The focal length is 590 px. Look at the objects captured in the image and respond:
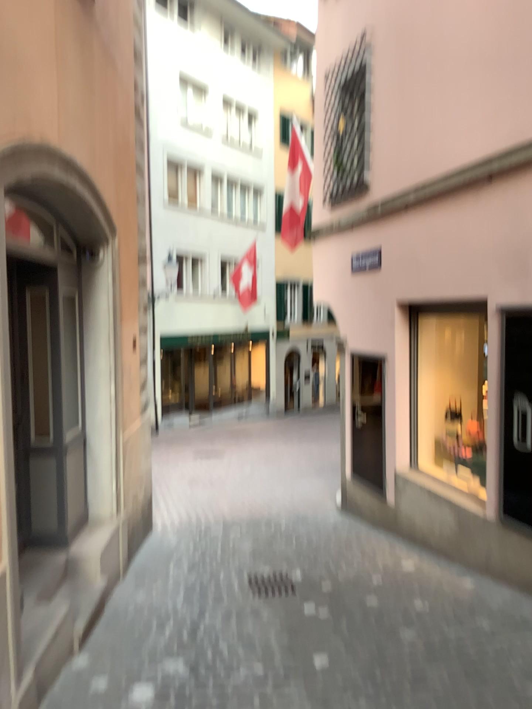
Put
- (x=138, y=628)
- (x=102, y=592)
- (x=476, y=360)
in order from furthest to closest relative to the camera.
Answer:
(x=476, y=360), (x=102, y=592), (x=138, y=628)

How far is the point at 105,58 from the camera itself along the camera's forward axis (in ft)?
14.6

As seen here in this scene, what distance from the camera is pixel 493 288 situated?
4.55m

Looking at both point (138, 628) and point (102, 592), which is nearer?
point (138, 628)

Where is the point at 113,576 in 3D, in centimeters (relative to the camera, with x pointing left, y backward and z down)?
(121, -463, 176)

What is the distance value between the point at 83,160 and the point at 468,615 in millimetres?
4144

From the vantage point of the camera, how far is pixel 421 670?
337 cm

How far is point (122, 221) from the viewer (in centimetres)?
494

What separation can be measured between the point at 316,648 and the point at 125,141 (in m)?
4.12

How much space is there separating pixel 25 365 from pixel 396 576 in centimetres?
344

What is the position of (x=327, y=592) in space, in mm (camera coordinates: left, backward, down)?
(-476, -4688, 1913)

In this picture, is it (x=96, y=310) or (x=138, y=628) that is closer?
(x=138, y=628)

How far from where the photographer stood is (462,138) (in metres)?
4.61

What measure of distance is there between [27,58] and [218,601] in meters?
3.82

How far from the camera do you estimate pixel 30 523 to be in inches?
170

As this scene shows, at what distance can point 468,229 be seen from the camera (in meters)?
4.69

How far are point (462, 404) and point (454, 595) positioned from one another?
149 centimetres

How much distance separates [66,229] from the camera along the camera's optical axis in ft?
14.3

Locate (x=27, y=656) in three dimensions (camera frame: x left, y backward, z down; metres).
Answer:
(1.20, -2.95, 1.52)

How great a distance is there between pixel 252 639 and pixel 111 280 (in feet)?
9.68

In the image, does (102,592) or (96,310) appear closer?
(102,592)

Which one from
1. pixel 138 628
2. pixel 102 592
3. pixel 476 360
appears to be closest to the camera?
pixel 138 628

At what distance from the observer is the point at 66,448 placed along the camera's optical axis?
14.4 ft
